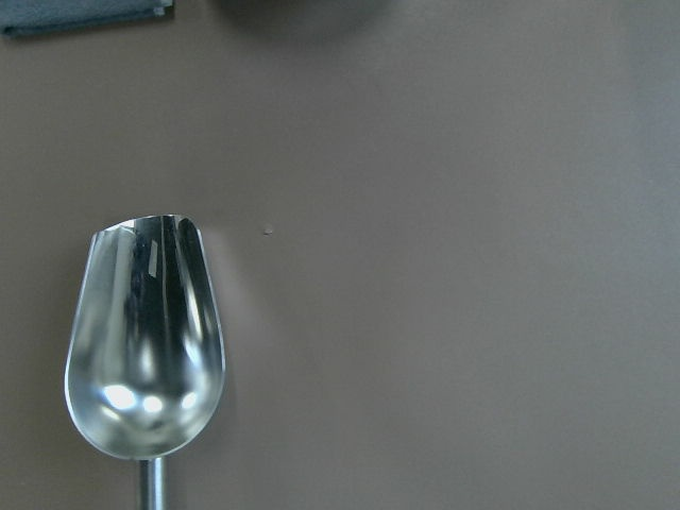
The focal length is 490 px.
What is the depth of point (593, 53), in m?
0.298
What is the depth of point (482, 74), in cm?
30.3
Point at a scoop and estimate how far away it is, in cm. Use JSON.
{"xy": [145, 363], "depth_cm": 29.5}
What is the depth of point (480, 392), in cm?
30.8
